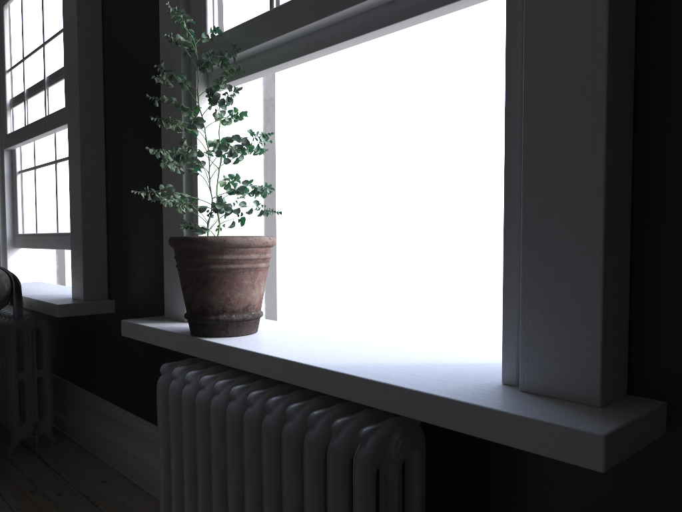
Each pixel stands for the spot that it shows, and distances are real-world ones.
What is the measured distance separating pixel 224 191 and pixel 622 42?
1.71m

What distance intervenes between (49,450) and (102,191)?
5.16 ft

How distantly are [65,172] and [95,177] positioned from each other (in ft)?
1.84

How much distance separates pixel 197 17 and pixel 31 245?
2.54m

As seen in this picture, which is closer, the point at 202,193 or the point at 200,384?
the point at 200,384

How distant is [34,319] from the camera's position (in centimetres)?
347

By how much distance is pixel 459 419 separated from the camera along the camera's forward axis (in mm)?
1222

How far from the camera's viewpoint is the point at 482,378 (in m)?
1.42

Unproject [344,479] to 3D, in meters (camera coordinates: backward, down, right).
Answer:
(-1.39, 0.50, 0.01)

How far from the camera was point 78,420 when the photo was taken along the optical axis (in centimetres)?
362

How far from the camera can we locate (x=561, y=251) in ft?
3.98

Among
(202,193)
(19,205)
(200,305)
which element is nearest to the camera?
(200,305)

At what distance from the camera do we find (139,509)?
8.96 ft

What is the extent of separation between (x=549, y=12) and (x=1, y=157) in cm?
432

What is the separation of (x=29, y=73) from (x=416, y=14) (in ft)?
10.8

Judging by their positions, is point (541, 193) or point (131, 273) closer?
point (541, 193)

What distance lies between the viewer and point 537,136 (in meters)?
1.24

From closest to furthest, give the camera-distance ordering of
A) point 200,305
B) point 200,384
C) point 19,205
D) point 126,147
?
point 200,384
point 200,305
point 126,147
point 19,205

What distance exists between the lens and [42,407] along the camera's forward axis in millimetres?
3611

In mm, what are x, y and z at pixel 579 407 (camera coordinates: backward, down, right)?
(-1168, 276, 472)

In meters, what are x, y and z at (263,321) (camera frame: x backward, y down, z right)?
(-2.39, 0.22, -0.31)

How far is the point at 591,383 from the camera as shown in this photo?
118cm

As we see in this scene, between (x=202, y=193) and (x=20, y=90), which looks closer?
(x=202, y=193)
